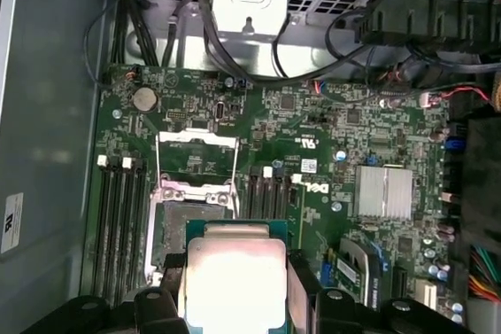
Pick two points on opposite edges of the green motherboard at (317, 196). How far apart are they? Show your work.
Physical size: about 30.1 cm
Edge pixels: (90, 182), (441, 204)
Apparent size = sqrt((441 - 90)^2 + (204 - 182)^2) = 352 px
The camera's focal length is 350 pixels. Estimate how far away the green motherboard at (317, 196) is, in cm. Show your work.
Distance = focal length * physical size / apparent size = 350 * 30.1 / 352 = 29.9 cm
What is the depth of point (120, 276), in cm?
29.3
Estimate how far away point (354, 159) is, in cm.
30.2
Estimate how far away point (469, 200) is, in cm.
26.8
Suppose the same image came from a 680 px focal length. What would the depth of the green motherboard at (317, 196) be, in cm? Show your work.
Distance = focal length * physical size / apparent size = 680 * 30.1 / 352 = 58.1 cm
